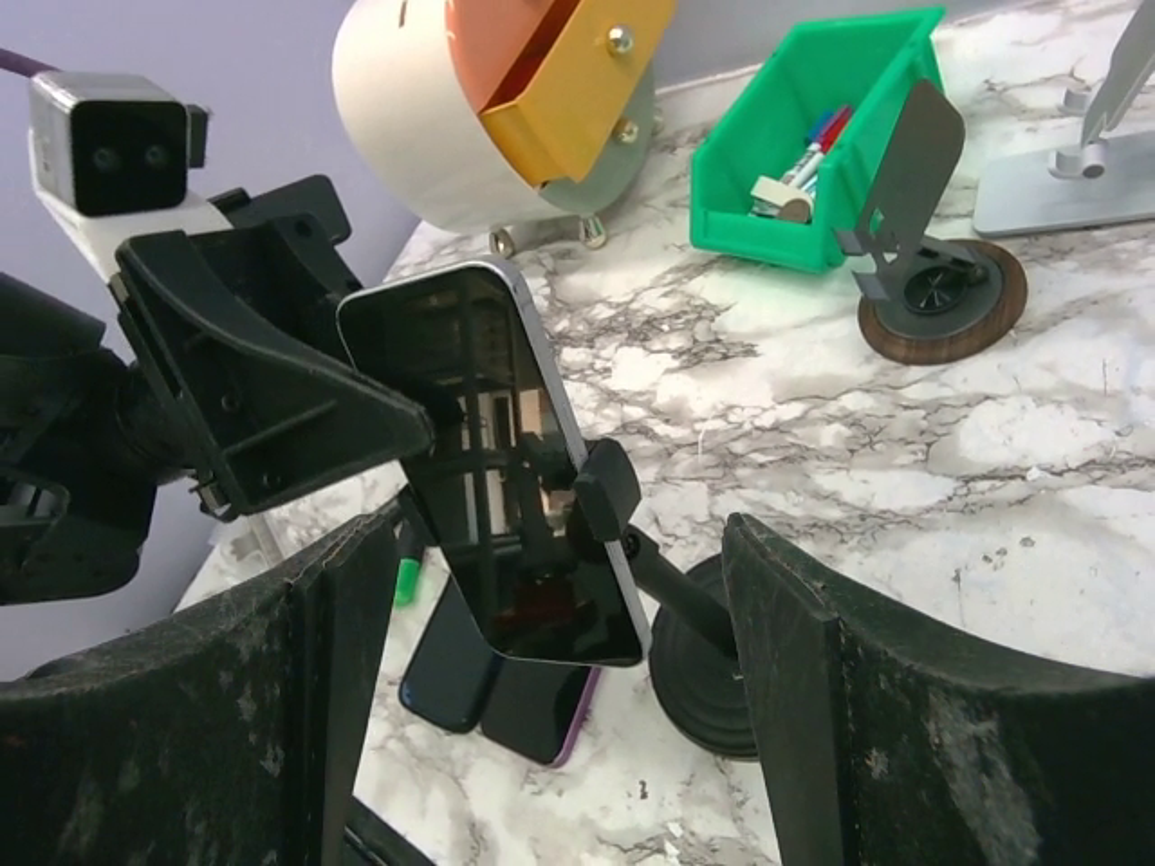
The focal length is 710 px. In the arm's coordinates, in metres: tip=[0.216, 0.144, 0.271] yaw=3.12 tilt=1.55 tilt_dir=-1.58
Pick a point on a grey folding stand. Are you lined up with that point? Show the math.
Grey folding stand: at (1089, 184)
Going straight down, the gripper lands at: (870, 784)
Offset right in the image ≈ 0.209 m
Offset up in the image ≈ 0.294 m
Image right, in the arm's axes = (cos(yaw), sin(yaw)) = (cos(3.12), sin(3.12)) = (-1.000, 0.022)
Image up, in the arm's axes = (-sin(yaw), cos(yaw)) = (-0.022, -1.000)
Move = offset right × image right + offset up × image up = 0.209 × (-1.000, 0.022) + 0.294 × (-0.022, -1.000) = (-0.215, -0.289) m
Target = tip + move = (0.216, 0.144) + (-0.215, -0.289) = (0.001, -0.145) m
Distance to move = √((-0.215)² + (-0.289)²) = 0.360 m
Lined up (within 0.02 m)? 0.360 ≥ 0.02, so no
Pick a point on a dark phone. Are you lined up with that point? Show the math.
Dark phone: at (538, 699)
Going straight down, the gripper lands at: (870, 784)
Offset right in the image ≈ -0.179 m
Offset up in the image ≈ 0.070 m
Image right, in the arm's axes = (cos(yaw), sin(yaw)) = (cos(3.12), sin(3.12)) = (-1.000, 0.022)
Image up, in the arm's axes = (-sin(yaw), cos(yaw)) = (-0.022, -1.000)
Move = offset right × image right + offset up × image up = -0.179 × (-1.000, 0.022) + 0.070 × (-0.022, -1.000) = (0.177, -0.074) m
Target = tip + move = (0.216, 0.144) + (0.177, -0.074) = (0.393, 0.070) m
Distance to move = √(0.177² + (-0.074)²) = 0.192 m
Lined up (within 0.02 m)? 0.192 ≥ 0.02, so no
